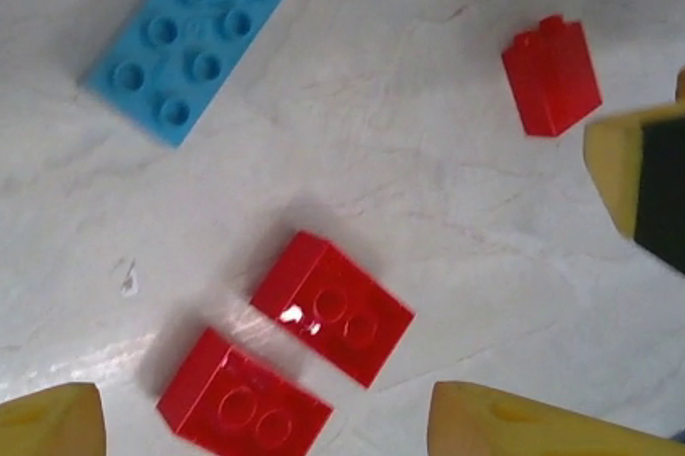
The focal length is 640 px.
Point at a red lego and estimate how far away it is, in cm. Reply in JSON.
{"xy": [224, 402], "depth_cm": 19.7}
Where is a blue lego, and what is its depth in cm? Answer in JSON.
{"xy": [174, 53], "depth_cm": 17.9}
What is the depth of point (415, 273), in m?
0.25
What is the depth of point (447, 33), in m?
0.24
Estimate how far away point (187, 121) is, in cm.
17.9
